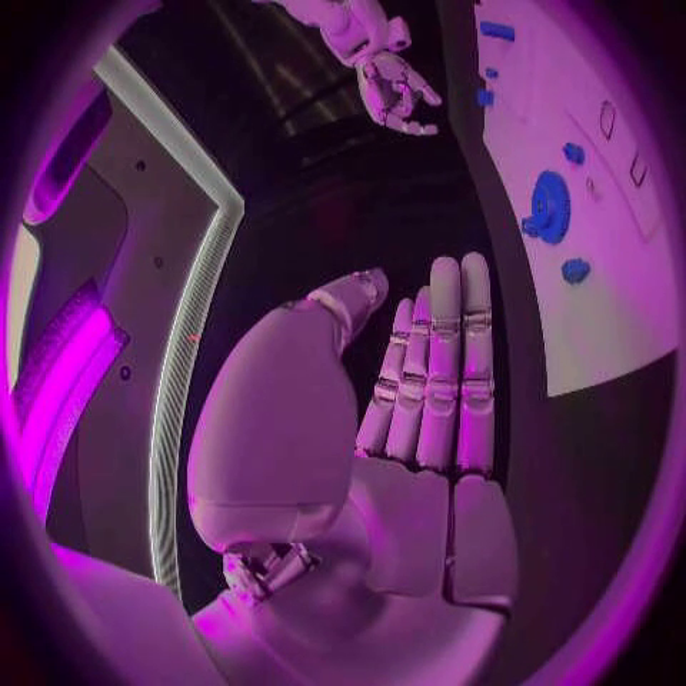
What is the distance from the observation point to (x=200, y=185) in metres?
1.374

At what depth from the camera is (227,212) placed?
1.598 meters

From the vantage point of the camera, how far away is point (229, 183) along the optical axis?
1610 mm

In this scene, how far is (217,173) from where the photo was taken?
58.63 inches

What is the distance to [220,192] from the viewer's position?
1.548 meters
